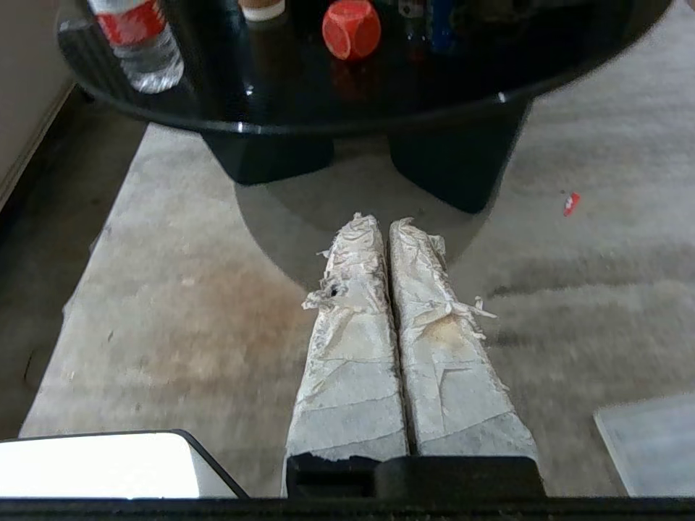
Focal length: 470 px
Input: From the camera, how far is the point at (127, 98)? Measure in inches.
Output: 21.4 inches
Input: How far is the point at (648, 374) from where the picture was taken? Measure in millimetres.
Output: 719 millimetres
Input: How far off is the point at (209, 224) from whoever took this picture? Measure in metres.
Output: 1.019 metres
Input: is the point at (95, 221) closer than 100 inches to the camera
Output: Yes
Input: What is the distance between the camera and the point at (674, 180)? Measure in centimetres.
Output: 95.8 centimetres
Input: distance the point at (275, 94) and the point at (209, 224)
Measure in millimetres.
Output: 563 millimetres
